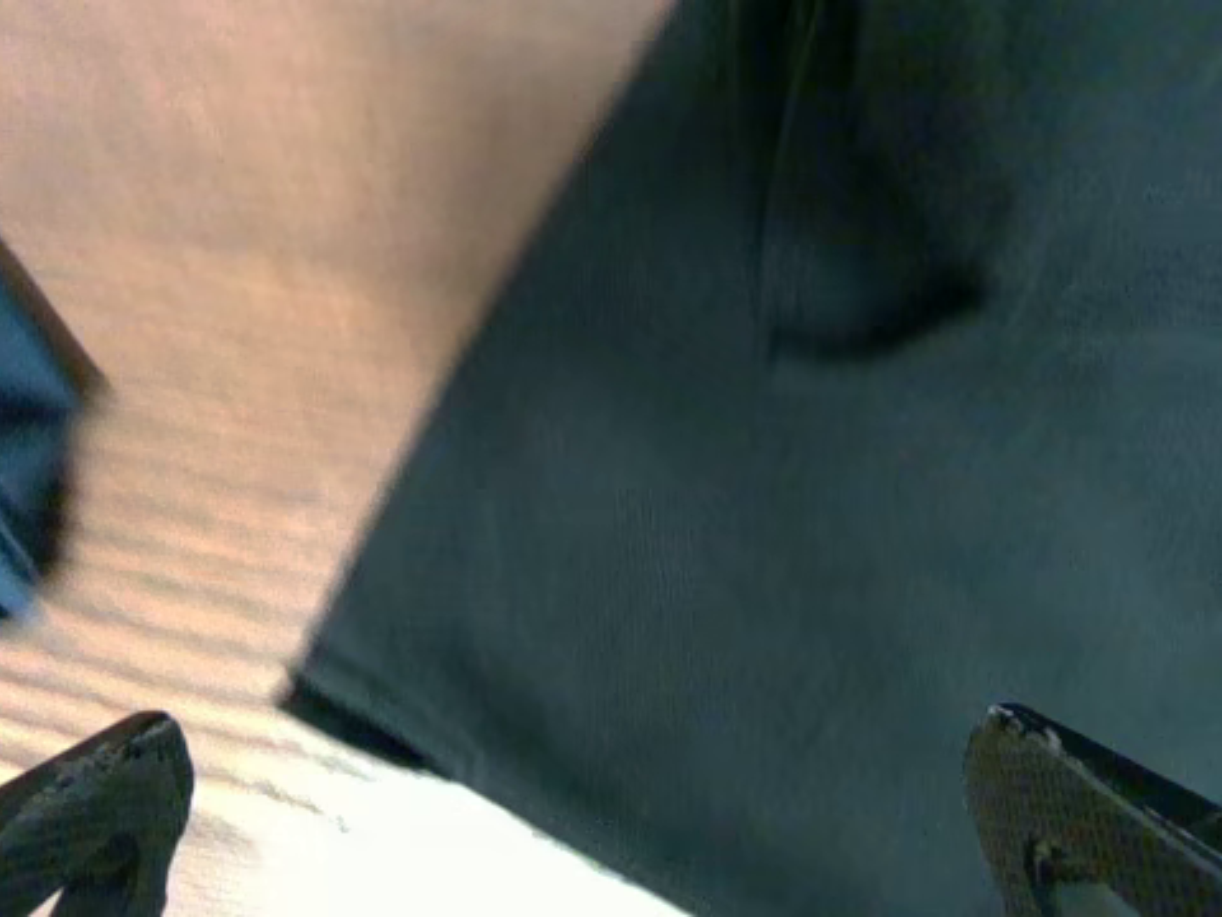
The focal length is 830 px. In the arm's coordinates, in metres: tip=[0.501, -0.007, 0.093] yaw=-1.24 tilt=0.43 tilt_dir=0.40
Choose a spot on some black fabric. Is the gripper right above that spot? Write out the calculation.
Black fabric: at (897, 449)
Going straight down, the gripper lands at: (588, 588)
Gap right in the picture ≈ 0.072 m
Gap up in the picture ≈ 0.034 m
Picture right, in the arm's axes = (cos(yaw), sin(yaw)) = (cos(-1.24), sin(-1.24)) = (0.325, -0.946)
Picture up, in the arm's axes = (-sin(yaw), cos(yaw)) = (0.946, 0.325)
Move = gap right × picture right + gap up × picture up = 0.072 × (0.325, -0.946) + 0.034 × (0.946, 0.325) = (0.056, -0.057) m
New position = tip + move = (0.501, -0.007) + (0.056, -0.057) = (0.557, -0.064) m
Length of the move = √(0.056² + (-0.057)²) = 0.080 m
Lined up (within 0.02 m)? 0.080 ≥ 0.02, so no
